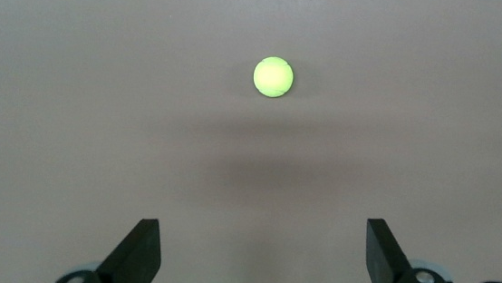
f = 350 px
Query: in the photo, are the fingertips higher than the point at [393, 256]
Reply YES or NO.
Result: YES
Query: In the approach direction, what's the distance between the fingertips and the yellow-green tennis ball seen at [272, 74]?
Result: approx. 40.9 cm
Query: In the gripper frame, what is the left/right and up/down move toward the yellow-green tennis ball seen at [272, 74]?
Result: left 1.3 cm, then up 5.4 cm
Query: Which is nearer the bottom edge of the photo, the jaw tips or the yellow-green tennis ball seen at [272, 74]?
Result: the jaw tips
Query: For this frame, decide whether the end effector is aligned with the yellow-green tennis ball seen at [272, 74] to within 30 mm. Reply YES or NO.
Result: NO
